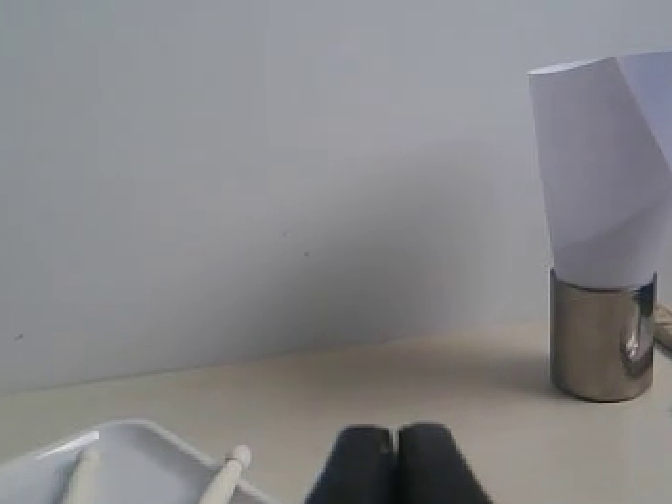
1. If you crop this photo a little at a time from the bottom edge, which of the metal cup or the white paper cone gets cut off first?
the metal cup
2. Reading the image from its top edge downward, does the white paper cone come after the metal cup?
no
